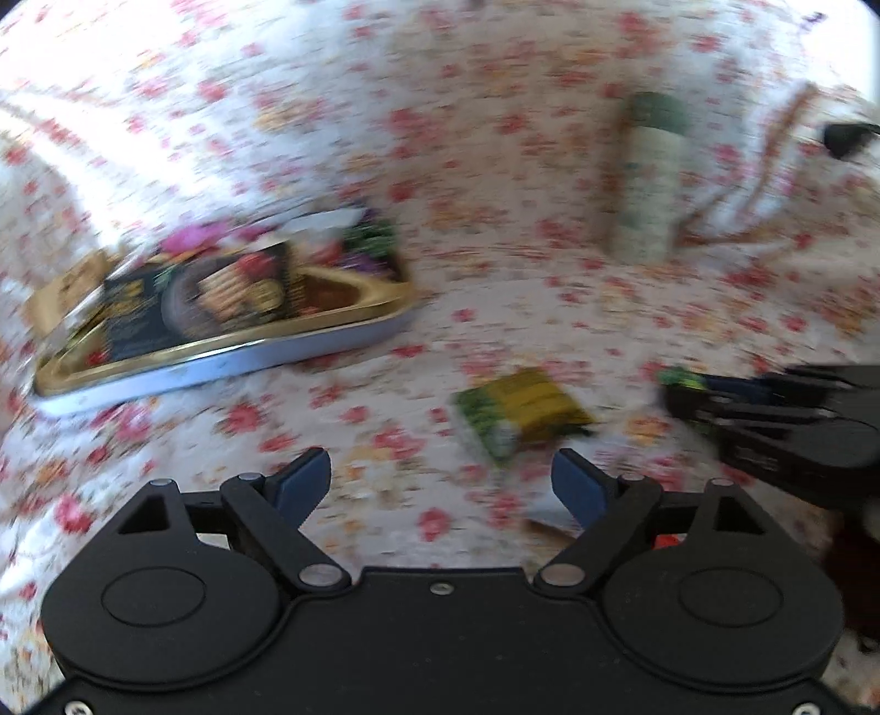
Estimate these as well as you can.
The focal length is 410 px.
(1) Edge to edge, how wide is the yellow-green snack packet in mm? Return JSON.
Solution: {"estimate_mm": 55}
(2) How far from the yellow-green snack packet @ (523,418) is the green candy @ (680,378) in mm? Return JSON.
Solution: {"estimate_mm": 113}
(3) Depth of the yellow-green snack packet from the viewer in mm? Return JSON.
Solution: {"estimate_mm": 189}
